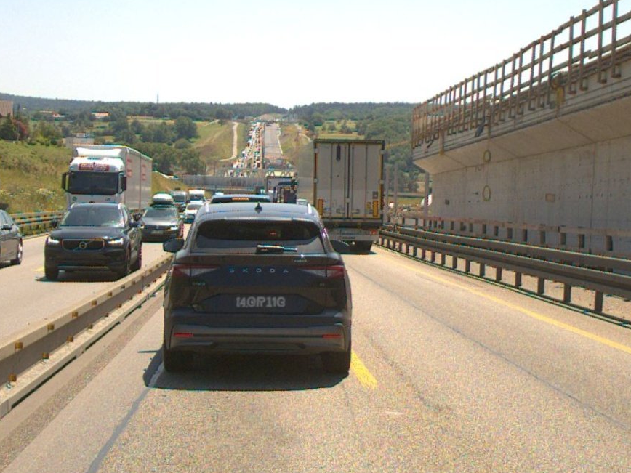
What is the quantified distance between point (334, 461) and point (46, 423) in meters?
2.33

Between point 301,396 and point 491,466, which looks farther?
point 301,396

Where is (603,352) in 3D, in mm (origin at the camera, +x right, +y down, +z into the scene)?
(3301, 1268, 13577)

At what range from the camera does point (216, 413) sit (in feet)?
29.5

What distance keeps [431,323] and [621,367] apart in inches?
183

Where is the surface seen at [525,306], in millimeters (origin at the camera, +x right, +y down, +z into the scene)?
(3555, 1133, 19977)

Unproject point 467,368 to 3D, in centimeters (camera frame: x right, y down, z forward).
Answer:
(155, 128, 1205)

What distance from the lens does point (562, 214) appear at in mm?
36719

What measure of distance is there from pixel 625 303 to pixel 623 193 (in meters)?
10.4

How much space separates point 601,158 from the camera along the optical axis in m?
32.6

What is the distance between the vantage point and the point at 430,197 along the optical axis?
207 feet

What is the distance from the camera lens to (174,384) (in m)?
10.5

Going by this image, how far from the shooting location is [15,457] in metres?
7.33

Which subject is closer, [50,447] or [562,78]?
[50,447]

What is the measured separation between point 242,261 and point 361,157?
32.8 meters

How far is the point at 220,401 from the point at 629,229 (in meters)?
17.3

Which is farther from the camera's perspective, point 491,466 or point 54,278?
point 54,278

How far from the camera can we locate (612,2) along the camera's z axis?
2799cm

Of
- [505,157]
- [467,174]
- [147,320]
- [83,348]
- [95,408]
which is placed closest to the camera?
[95,408]

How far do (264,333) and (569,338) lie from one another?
606 centimetres

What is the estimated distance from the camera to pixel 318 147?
140ft

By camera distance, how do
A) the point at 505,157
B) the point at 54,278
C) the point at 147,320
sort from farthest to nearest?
the point at 505,157, the point at 54,278, the point at 147,320

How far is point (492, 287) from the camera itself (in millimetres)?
24821
